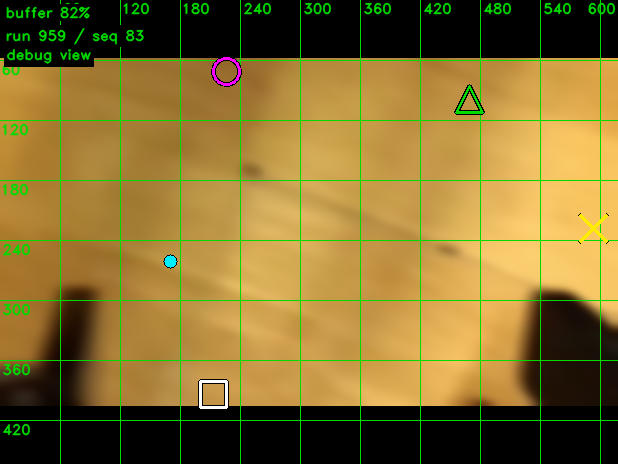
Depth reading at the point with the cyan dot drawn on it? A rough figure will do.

38cm

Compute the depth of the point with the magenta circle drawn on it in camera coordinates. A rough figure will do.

38cm

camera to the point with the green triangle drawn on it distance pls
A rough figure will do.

39cm

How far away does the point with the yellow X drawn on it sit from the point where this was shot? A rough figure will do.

41cm

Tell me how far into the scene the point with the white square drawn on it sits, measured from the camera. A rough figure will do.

39cm

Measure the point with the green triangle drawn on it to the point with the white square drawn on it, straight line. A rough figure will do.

19cm

